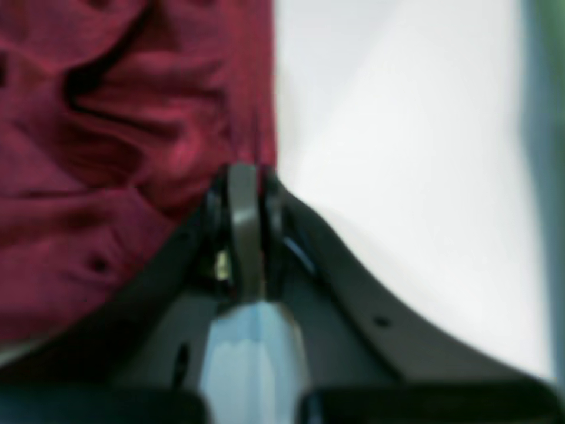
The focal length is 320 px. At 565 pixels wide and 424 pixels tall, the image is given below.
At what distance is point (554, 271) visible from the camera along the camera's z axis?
0.12 m

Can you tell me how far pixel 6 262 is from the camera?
11.8 centimetres

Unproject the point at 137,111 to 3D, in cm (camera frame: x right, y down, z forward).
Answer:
(-6.0, -4.2, 12.8)

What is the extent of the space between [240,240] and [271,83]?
7.5cm

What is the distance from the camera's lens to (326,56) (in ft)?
0.47

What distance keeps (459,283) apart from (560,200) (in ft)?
0.16

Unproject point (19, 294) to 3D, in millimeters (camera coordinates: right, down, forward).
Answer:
(-99, 31, 113)

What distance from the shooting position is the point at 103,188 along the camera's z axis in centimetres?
12.4

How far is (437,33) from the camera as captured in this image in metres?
0.14

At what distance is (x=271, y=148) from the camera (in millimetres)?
127

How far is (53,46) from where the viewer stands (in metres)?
0.14

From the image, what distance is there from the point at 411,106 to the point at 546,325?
0.304ft

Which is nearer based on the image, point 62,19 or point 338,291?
point 338,291

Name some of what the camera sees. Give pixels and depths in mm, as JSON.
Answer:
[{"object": "t-shirt", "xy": [26, 176], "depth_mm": 124}]

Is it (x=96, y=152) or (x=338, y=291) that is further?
(x=96, y=152)

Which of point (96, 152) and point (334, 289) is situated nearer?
point (334, 289)

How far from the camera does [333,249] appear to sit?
79 mm

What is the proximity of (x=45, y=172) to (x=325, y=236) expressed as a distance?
0.12m
